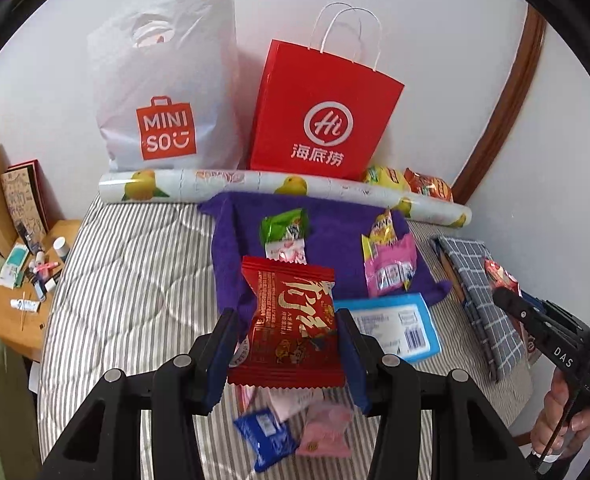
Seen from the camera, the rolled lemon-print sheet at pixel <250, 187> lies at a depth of 377 mm.
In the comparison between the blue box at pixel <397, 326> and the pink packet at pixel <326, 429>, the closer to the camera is the pink packet.
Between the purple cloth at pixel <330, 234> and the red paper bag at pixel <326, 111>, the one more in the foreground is the red paper bag.
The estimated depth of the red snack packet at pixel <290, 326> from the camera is 102 mm.
